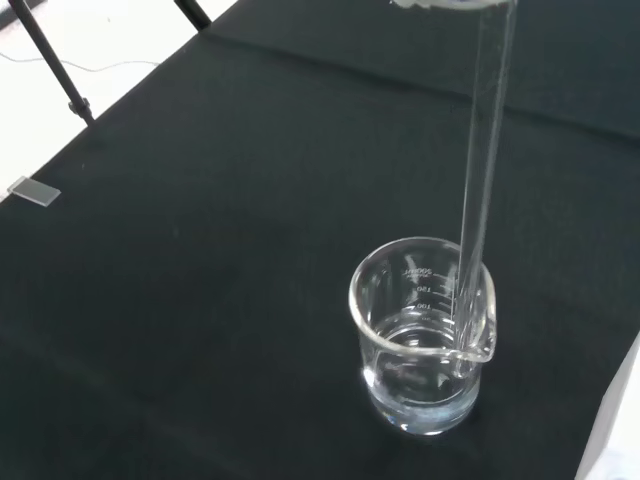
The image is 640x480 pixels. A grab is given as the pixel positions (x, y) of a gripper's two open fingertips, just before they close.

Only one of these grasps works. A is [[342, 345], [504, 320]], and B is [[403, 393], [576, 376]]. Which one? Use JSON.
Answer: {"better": "A", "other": "finger_hits_object"}

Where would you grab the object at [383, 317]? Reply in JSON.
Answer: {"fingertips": [[333, 319], [513, 325]]}

